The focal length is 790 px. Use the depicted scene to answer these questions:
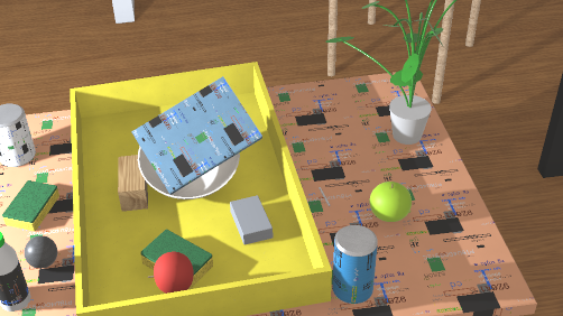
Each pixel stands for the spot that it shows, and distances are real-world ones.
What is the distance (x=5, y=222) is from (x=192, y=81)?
19.41 inches

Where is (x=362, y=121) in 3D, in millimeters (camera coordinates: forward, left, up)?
(1650, -167, 75)

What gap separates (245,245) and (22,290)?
0.383m

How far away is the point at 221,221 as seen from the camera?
1432mm

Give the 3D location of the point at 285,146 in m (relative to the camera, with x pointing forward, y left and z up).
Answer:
(1.477, -0.007, 0.022)

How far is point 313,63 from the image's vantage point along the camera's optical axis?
9.433 feet

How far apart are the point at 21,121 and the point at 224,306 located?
1.891ft

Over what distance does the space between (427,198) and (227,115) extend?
399 mm

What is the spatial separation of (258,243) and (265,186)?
5.79 inches

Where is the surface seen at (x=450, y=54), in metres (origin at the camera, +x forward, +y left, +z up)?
(2.901, -0.607, 0.375)

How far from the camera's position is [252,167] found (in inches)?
60.70

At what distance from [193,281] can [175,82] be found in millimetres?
516

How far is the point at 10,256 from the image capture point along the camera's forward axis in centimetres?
122.2

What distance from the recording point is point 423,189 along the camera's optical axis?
149.3 cm

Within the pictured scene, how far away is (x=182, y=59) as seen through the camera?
2909mm

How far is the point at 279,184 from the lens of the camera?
1505 millimetres

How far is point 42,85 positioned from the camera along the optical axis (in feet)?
9.193

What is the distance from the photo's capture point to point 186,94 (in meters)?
1.692
